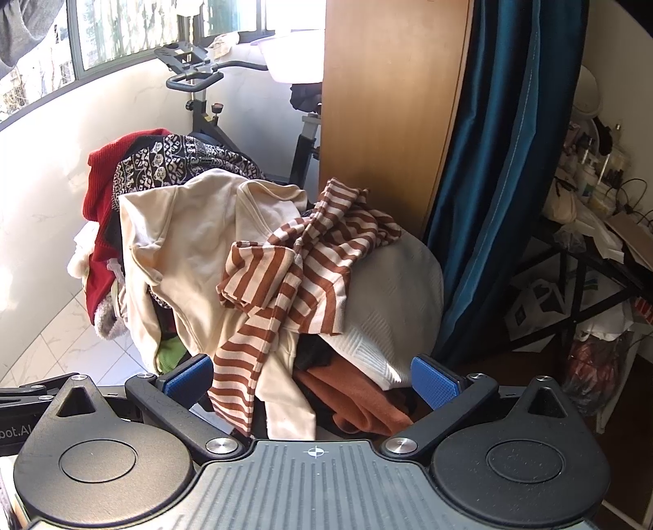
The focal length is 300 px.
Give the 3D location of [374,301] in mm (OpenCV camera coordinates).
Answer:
(106, 30, 506)

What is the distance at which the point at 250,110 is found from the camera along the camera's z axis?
4.706ft

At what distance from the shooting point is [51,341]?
1.121m

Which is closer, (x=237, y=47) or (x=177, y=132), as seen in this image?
(x=237, y=47)

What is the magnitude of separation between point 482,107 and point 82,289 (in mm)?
1874

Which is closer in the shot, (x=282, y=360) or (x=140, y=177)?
(x=282, y=360)

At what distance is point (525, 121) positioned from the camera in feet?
0.919

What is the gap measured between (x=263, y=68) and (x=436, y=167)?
100.6 cm

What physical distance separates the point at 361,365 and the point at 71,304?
1.613 metres

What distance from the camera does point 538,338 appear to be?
842 millimetres

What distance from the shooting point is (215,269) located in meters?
0.493

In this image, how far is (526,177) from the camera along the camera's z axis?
0.322 meters

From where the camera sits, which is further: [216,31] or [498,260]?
[216,31]

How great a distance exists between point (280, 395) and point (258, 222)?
0.307m

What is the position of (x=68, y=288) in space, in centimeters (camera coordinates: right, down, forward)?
(-130.6, 2.7, 125.9)

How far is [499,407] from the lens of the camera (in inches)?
2.94

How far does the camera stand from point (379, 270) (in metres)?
0.544
